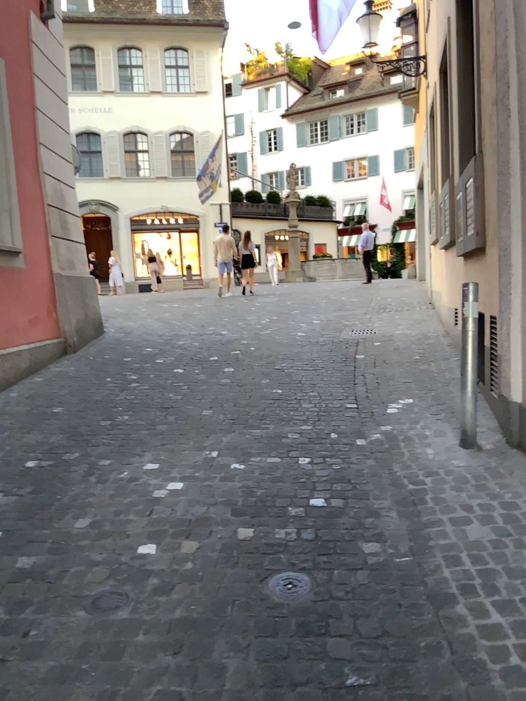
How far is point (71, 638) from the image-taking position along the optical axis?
2168 mm

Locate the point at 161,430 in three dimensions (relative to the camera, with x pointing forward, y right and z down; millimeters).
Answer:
(4391, -757, 658)

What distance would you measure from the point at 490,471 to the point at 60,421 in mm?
3246

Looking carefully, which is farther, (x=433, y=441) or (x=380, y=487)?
(x=433, y=441)

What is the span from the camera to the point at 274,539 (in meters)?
2.79

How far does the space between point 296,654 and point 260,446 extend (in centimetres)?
201

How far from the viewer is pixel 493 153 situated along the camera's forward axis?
4008 millimetres

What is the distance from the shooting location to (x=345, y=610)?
2242mm

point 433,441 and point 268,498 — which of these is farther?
point 433,441

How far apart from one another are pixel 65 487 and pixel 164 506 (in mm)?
708

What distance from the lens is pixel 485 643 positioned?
204 cm

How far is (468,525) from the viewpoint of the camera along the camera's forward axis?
9.18ft

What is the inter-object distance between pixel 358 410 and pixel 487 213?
1774 millimetres

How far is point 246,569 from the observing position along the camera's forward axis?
8.38ft

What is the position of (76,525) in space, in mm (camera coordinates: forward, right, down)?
(2998, -954, 943)

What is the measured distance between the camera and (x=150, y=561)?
2.64 m

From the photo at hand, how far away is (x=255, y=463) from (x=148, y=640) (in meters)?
1.65

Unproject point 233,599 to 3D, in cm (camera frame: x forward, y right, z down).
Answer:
(235, -12, 104)

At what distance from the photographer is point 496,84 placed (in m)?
3.74

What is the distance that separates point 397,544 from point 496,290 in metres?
2.17
